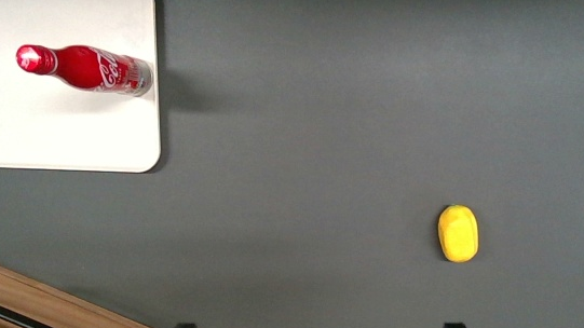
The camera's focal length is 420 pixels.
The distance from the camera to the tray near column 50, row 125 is 596 mm.
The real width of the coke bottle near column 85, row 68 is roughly 48 mm.
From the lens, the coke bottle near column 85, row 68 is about 454 mm away.
